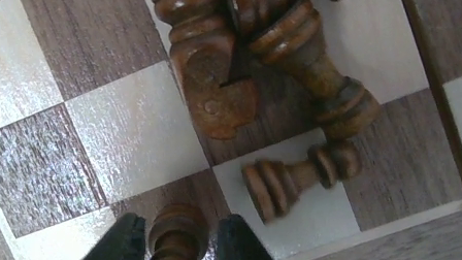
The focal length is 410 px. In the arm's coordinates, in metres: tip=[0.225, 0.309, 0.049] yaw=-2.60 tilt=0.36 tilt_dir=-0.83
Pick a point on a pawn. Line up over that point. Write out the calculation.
Pawn: pixel (178, 231)
Going straight down, the gripper lands at: (186, 230)
Gap right in the image ≈ -0.002 m
Gap up in the image ≈ -0.002 m
Image right, in the arm's axes = (cos(yaw), sin(yaw)) = (cos(-2.60), sin(-2.60)) = (-0.857, -0.516)
Image up, in the arm's axes = (-sin(yaw), cos(yaw)) = (0.516, -0.857)
Move = gap right × image right + gap up × image up = -0.002 × (-0.857, -0.516) + (-0.002) × (0.516, -0.857) = (0.001, 0.003) m
Target = tip + move = (0.225, 0.309) + (0.001, 0.003) = (0.226, 0.312) m
Length of the move = √(0.001² + 0.003²) = 0.003 m
Lined up before moving (within 0.02 m)? 0.003 < 0.02, so yes
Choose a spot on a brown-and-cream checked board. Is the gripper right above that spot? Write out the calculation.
Brown-and-cream checked board: pixel (13, 82)
Going straight down, the gripper lands at: (186, 230)
Gap right in the image ≈ -0.047 m
Gap up in the image ≈ 0.034 m
Image right, in the arm's axes = (cos(yaw), sin(yaw)) = (cos(-2.60), sin(-2.60)) = (-0.857, -0.516)
Image up, in the arm's axes = (-sin(yaw), cos(yaw)) = (0.516, -0.857)
Move = gap right × image right + gap up × image up = -0.047 × (-0.857, -0.516) + 0.034 × (0.516, -0.857) = (0.058, -0.005) m
Target = tip + move = (0.225, 0.309) + (0.058, -0.005) = (0.283, 0.304) m
Length of the move = √(0.058² + (-0.005)²) = 0.058 m
Lined up (within 0.02 m)? 0.058 ≥ 0.02, so no
